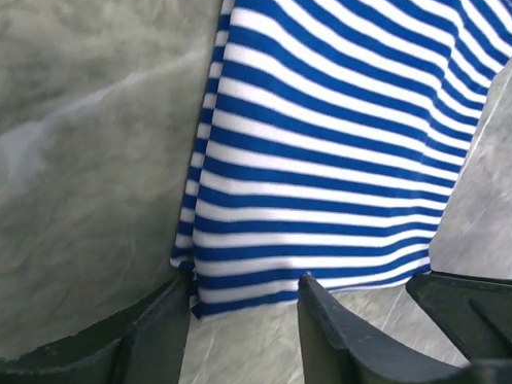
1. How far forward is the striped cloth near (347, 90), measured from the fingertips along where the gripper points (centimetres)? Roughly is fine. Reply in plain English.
For the fingertips to be even with the striped cloth near (347, 90), the arm must advance 7 centimetres.
